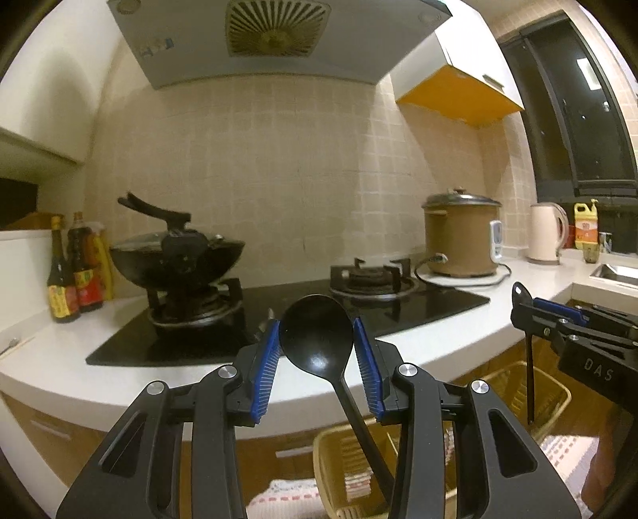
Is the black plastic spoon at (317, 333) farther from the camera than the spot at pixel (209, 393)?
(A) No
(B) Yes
B

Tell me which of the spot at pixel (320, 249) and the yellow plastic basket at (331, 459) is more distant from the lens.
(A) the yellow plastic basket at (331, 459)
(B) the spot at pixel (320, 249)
B

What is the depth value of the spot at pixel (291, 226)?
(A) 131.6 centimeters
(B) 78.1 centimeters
B

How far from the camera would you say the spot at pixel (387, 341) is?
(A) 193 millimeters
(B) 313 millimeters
B

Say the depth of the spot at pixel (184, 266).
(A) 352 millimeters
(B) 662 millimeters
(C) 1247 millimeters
A

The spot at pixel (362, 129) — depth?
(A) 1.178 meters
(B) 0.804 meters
B

